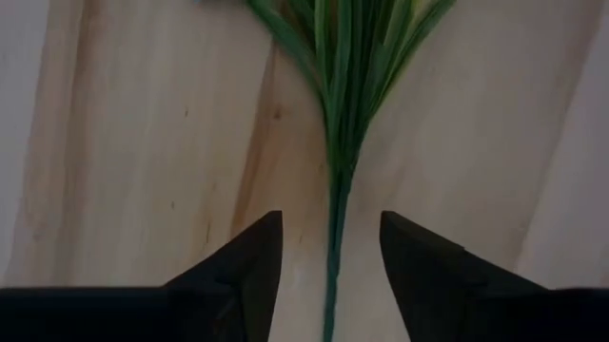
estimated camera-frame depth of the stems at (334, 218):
0.141 m
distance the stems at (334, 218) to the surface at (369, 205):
0.017 m
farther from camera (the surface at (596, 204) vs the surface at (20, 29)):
the surface at (596, 204)
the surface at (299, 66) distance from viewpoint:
0.132 m
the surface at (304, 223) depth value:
0.142 m
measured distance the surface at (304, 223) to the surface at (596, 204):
0.141 m
